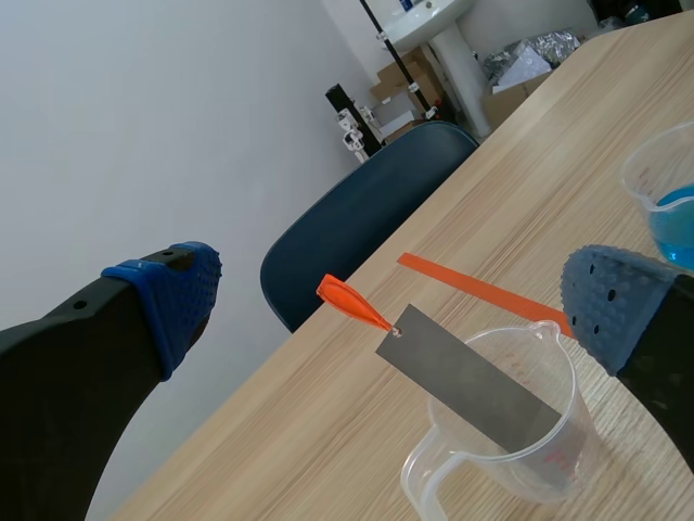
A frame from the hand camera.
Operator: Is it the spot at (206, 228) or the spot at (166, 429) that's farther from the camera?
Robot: spot at (206, 228)
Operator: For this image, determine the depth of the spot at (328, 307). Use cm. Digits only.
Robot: 61.1
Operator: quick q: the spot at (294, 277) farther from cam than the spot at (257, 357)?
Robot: no
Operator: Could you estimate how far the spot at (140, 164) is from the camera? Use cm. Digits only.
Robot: 115.5
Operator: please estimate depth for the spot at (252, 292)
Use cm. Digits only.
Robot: 132.8
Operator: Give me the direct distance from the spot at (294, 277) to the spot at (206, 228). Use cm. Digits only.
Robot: 67.2
